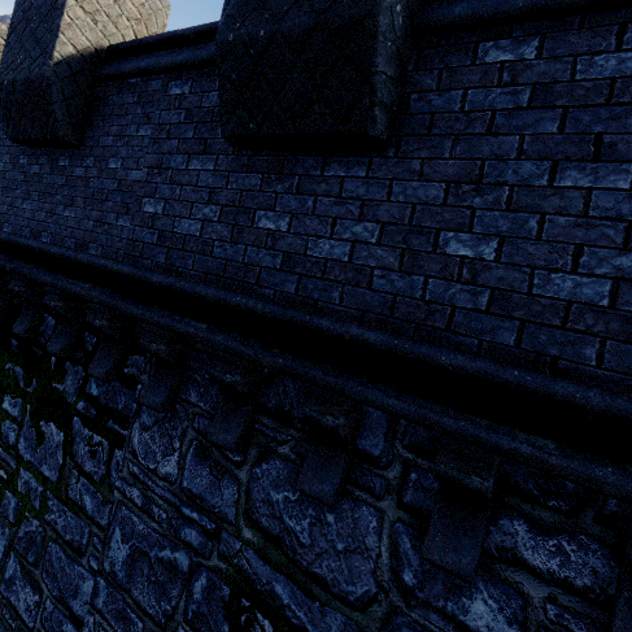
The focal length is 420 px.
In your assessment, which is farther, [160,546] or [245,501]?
[160,546]

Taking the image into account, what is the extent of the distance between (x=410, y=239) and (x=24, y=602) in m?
6.57

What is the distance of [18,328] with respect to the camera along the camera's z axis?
583cm

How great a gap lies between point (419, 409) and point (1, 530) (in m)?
6.43

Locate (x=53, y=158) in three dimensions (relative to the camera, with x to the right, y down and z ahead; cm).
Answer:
(-332, -200, 511)

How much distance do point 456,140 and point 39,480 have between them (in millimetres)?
6303

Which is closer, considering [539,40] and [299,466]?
[539,40]

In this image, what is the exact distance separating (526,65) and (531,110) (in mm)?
290

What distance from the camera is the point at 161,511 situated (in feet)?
14.4

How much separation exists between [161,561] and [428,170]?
4376 mm

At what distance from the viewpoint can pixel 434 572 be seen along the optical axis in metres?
2.97

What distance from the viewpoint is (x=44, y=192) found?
5162 mm

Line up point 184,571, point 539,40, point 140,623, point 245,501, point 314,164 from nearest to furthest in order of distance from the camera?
point 539,40 → point 314,164 → point 245,501 → point 184,571 → point 140,623

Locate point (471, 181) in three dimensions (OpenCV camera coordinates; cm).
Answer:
(94, -82, 243)

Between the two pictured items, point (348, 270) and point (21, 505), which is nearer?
point (348, 270)

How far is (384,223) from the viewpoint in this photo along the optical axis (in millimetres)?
2714

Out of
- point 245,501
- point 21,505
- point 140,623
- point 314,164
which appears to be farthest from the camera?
point 21,505

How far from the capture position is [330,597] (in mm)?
3367

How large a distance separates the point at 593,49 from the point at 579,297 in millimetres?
1356

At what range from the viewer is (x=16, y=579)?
18.8ft

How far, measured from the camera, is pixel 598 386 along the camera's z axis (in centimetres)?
209

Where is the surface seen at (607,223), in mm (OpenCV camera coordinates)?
(1491, -476, 2073)

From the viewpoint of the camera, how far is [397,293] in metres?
2.65
